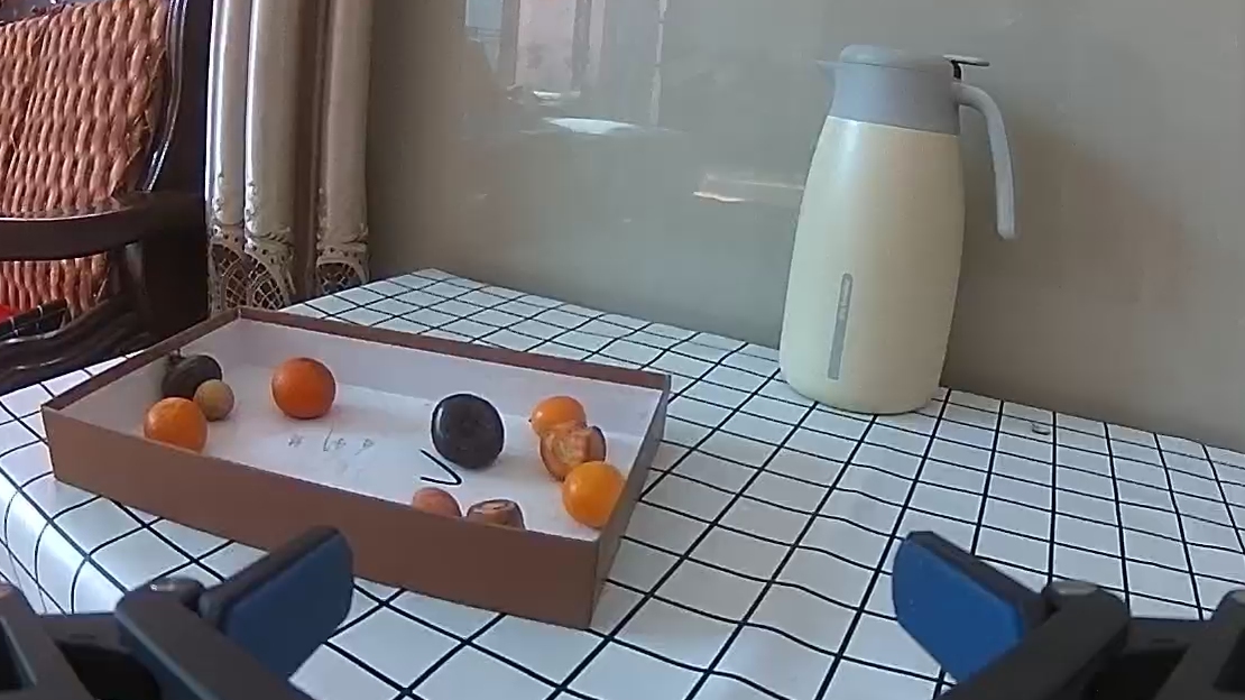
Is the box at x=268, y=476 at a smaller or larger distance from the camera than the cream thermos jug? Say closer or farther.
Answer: closer
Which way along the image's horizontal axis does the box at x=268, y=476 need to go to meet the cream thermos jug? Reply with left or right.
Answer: right
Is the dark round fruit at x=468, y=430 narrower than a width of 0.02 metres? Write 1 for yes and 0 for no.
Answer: 0
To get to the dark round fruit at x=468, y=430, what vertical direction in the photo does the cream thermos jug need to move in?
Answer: down
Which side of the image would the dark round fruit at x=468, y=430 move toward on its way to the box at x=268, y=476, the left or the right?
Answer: left
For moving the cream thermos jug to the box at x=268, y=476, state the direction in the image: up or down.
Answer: down
